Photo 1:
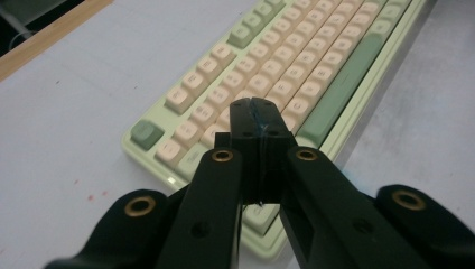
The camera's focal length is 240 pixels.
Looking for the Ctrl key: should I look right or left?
left
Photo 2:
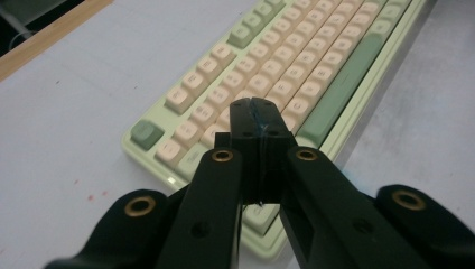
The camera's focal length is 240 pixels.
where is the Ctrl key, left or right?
left
